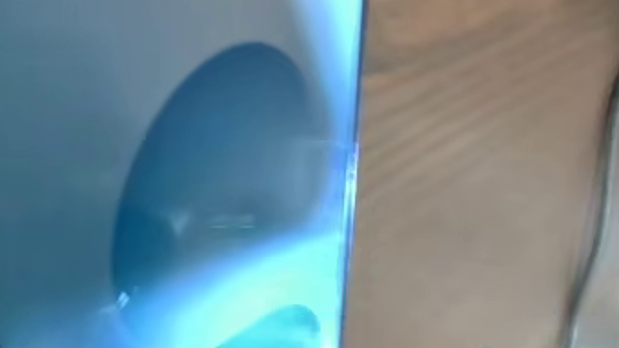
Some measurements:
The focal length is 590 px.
### Estimate depth: the surface at [275, 97].
3.7 in

### Please report how much more distance separates the camera from the surface at [554, 106] than from the surface at [19, 186].
4.6 in

### Can you tell how far the surface at [365, 73] is from the camera?
4.6 in

### the depth at the surface at [197, 110]?
3.3 in

### From the surface at [275, 97], how far is the surface at [19, 186]?
1.6 in

### Let me know the depth of the surface at [82, 148].
2.9 in

